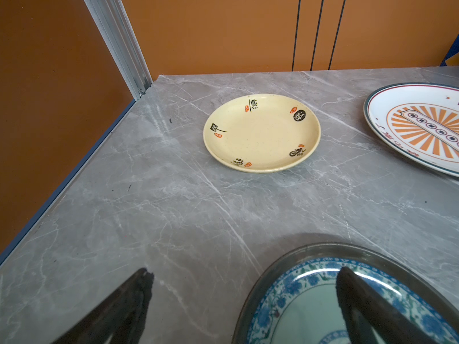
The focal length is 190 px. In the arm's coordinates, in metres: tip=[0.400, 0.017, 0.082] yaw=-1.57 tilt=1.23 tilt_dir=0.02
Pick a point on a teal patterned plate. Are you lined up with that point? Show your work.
Teal patterned plate: pixel (303, 304)
Where the gripper would land if lowered vertically: (247, 305)
Gap right in the picture ≈ 0.041 m
Gap up in the picture ≈ 0.002 m
Picture right, in the arm's axes = (cos(yaw), sin(yaw)) = (cos(-1.57), sin(-1.57)) = (0.001, -1.000)
Picture up, in the arm's axes = (-sin(yaw), cos(yaw)) = (1.000, 0.001)
Move = gap right × picture right + gap up × picture up = 0.041 × (0.001, -1.000) + 0.002 × (1.000, 0.001) = (0.002, -0.041) m
New position = tip + move = (0.400, 0.017) + (0.002, -0.041) = (0.402, -0.024) m
Length of the move = √(0.002² + (-0.041)²) = 0.041 m
Lined up (within 0.02 m)? 0.041 ≥ 0.02, so no
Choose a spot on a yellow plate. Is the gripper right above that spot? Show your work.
Yellow plate: pixel (261, 132)
Where the gripper would land if lowered vertically: (247, 305)
Gap right in the picture ≈ 0.026 m
Gap up in the picture ≈ 0.195 m
Picture right, in the arm's axes = (cos(yaw), sin(yaw)) = (cos(-1.57), sin(-1.57)) = (0.001, -1.000)
Picture up, in the arm's axes = (-sin(yaw), cos(yaw)) = (1.000, 0.001)
Move = gap right × picture right + gap up × picture up = 0.026 × (0.001, -1.000) + 0.195 × (1.000, 0.001) = (0.195, -0.026) m
New position = tip + move = (0.400, 0.017) + (0.195, -0.026) = (0.595, -0.009) m
Length of the move = √(0.195² + (-0.026)²) = 0.197 m
Lined up (within 0.02 m)? 0.197 ≥ 0.02, so no
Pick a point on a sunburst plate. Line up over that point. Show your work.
Sunburst plate: pixel (443, 131)
Where the gripper would land if lowered vertically: (247, 305)
Gap right in the picture ≈ 0.254 m
Gap up in the picture ≈ 0.169 m
Picture right, in the arm's axes = (cos(yaw), sin(yaw)) = (cos(-1.57), sin(-1.57)) = (0.001, -1.000)
Picture up, in the arm's axes = (-sin(yaw), cos(yaw)) = (1.000, 0.001)
Move = gap right × picture right + gap up × picture up = 0.254 × (0.001, -1.000) + 0.169 × (1.000, 0.001) = (0.169, -0.254) m
New position = tip + move = (0.400, 0.017) + (0.169, -0.254) = (0.569, -0.237) m
Length of the move = √(0.169² + (-0.254)²) = 0.305 m
Lined up to begin with (within 0.02 m)? 0.305 ≥ 0.02, so no
